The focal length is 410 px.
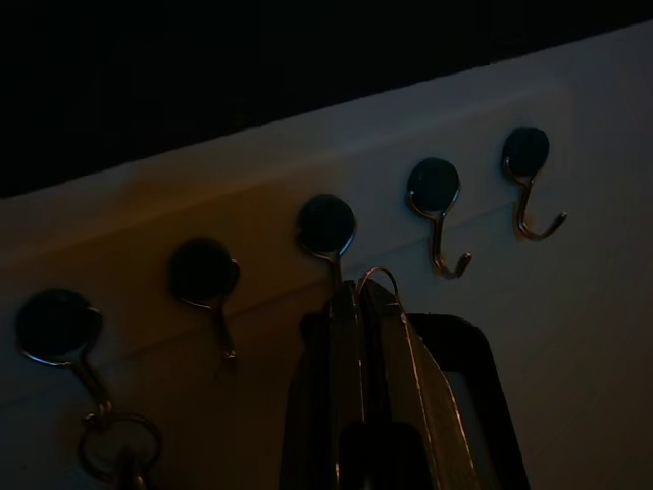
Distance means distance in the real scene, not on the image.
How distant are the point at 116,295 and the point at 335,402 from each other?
7.5cm

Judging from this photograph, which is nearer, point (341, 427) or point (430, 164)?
point (341, 427)

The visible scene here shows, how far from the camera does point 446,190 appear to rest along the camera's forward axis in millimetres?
149

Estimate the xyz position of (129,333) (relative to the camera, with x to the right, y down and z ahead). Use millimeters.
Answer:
(-56, 24, 115)

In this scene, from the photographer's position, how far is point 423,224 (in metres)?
0.147

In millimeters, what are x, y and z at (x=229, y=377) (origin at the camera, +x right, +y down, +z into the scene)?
(-29, 37, 120)

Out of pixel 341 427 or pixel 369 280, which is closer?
pixel 341 427

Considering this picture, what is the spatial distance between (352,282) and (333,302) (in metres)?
0.012

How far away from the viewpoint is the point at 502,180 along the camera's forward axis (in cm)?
15.6

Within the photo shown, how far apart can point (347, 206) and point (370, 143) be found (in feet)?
0.073

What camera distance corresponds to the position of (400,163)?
0.140 meters

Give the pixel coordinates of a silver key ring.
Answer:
[381,279]

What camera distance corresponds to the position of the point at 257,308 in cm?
12.4

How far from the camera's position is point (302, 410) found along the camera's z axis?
0.237 ft

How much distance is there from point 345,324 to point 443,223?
0.260 ft

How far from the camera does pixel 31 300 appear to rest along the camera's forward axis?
0.105 metres

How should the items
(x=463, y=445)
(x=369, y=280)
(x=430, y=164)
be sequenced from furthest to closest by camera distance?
(x=430, y=164)
(x=369, y=280)
(x=463, y=445)

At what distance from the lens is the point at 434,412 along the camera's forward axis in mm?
67
